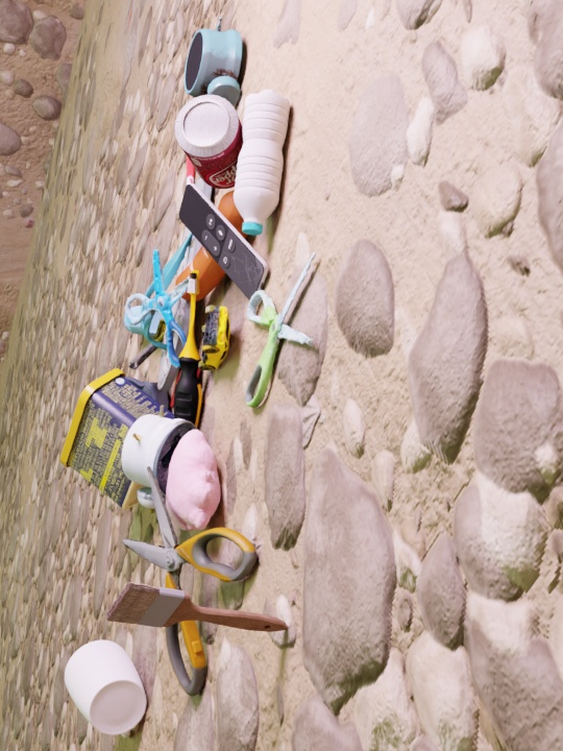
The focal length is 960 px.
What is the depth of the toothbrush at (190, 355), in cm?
103.9
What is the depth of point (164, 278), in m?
1.106
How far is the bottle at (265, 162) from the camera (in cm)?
92.1
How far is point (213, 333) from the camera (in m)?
0.979
